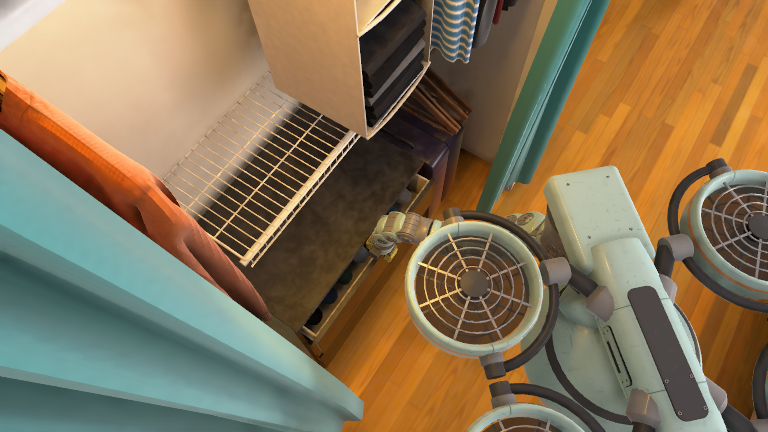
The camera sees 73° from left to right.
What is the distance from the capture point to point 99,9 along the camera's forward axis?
1.01 meters

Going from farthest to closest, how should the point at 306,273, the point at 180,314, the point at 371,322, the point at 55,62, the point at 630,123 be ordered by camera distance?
the point at 630,123, the point at 371,322, the point at 306,273, the point at 55,62, the point at 180,314

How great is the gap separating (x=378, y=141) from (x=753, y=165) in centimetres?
193.2

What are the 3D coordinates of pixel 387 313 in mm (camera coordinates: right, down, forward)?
(15, 414, 2213)

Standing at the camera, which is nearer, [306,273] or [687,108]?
[306,273]

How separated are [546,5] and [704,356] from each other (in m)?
1.55

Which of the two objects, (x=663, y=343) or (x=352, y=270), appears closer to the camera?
(x=663, y=343)

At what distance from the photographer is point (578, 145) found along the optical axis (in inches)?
100.69

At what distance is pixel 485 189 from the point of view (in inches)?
83.53

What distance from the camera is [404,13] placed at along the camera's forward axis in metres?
1.22

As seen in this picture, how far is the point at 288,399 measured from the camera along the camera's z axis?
954 mm

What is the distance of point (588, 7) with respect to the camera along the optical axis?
1390 mm

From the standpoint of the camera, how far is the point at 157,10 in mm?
1125

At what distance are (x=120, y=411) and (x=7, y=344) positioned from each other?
0.766 ft

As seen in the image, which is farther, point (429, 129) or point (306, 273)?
point (429, 129)

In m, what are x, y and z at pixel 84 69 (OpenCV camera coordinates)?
(-0.602, -0.294, 1.048)

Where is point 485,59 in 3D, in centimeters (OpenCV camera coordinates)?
(38.8, -59.8, 199.4)

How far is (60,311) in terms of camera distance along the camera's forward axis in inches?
11.58

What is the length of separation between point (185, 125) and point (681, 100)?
95.93 inches

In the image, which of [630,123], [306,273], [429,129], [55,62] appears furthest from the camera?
[630,123]

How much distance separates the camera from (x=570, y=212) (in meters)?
0.96

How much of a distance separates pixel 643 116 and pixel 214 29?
2.18 metres

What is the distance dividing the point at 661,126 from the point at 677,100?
19.8 cm
